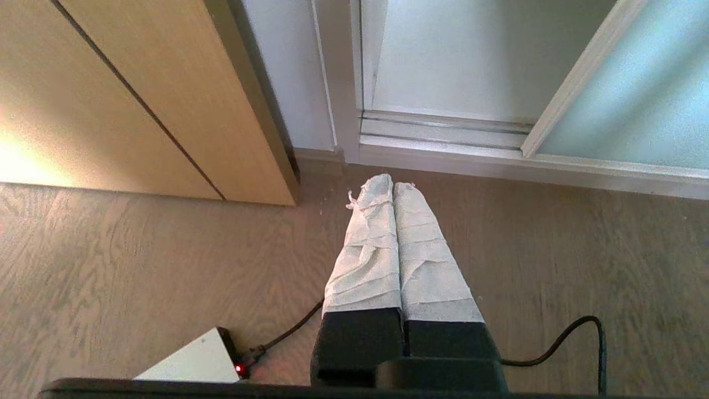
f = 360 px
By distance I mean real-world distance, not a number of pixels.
Please give distance of the point at (385, 107) from the point at (326, 202).
I'd say 230 mm.
Estimate, in the real 3D scene, the distance from the point at (46, 123) to the point at (537, 188).
About 895 mm, straight-line.
So is the point at (326, 202) further from the camera than 1000 mm, would you say? (Y/N)
N
Distance from camera to the point at (368, 78): does it exceed 1000 mm? (Y/N)
N
I'm trying to tell which is farther from the camera, the point at (537, 188) or the point at (19, 78).
Looks like the point at (537, 188).
the depth at the point at (46, 123)?
That's 558 mm.
What distance is the point at (50, 295) from the camera at?
I'd say 687 mm.
